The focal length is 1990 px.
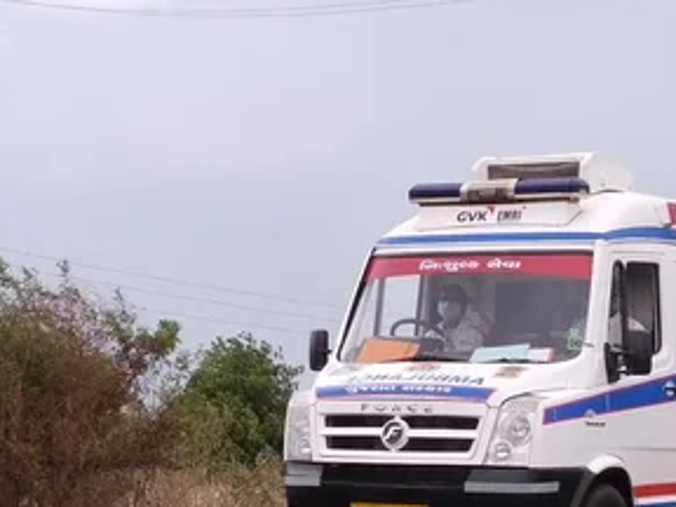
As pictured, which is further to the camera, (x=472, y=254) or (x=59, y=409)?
(x=59, y=409)

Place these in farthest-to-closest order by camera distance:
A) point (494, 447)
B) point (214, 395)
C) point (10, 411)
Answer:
point (214, 395), point (10, 411), point (494, 447)

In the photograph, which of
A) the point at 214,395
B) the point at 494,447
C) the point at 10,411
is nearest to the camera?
the point at 494,447

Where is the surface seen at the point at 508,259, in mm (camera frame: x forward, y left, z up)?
(14519, -1240, -43)

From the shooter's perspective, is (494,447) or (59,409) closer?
(494,447)

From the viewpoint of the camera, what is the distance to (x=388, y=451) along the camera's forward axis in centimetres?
1374

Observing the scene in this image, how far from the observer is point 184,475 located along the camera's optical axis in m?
28.2

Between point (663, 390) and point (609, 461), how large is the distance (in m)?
1.04

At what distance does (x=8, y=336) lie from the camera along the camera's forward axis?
26853 millimetres

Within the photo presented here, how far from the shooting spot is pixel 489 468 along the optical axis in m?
13.4

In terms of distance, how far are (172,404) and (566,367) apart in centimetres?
1449

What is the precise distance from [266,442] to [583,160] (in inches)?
1202

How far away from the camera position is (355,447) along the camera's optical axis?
45.7 ft

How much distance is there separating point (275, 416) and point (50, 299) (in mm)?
20669

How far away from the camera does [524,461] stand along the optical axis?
13372 mm

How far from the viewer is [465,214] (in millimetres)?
15123

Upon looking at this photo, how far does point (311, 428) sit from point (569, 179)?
2.73 metres

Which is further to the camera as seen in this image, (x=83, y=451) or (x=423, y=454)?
(x=83, y=451)

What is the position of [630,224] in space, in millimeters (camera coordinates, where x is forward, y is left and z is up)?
(14732, -2160, 216)

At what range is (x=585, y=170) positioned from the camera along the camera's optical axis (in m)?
15.1

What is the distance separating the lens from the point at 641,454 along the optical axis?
1451cm

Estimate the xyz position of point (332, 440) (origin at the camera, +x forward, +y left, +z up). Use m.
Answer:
(14.06, 0.04, -1.32)

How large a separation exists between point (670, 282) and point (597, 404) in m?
1.55
